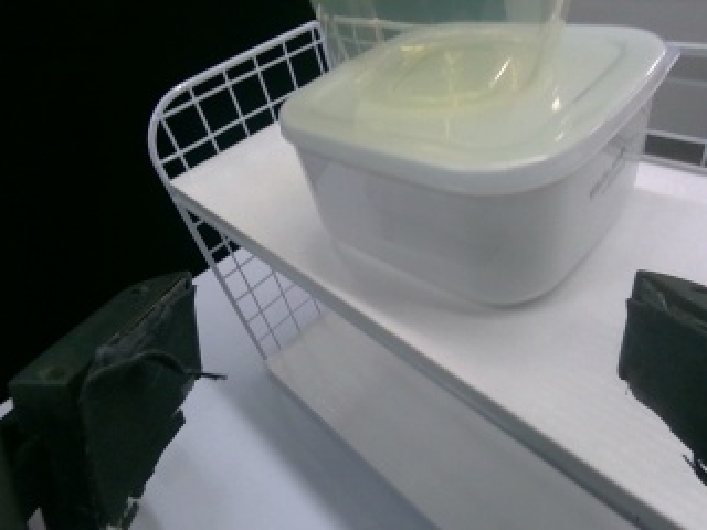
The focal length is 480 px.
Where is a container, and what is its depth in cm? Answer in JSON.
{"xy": [471, 179], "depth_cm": 13.3}
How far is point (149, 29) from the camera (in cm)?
99.4
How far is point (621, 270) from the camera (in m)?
0.177
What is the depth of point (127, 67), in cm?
99.1
